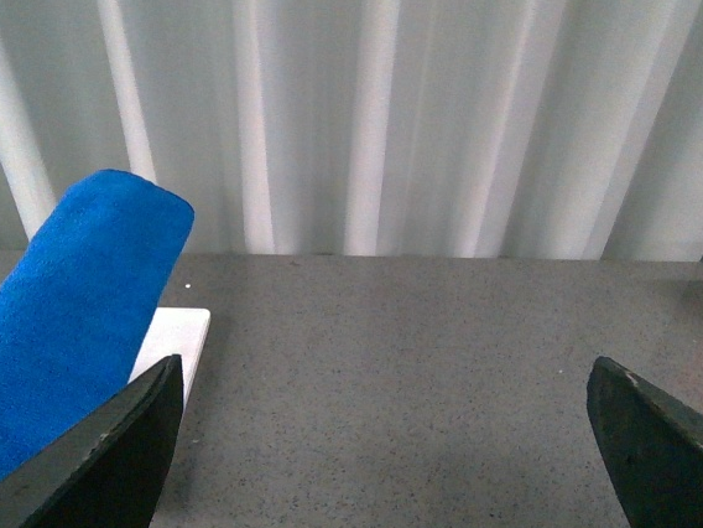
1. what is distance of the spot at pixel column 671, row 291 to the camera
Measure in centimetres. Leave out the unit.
67.7
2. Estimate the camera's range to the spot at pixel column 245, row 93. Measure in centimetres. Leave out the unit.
58.0
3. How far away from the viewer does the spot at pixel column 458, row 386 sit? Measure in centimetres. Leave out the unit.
49.1
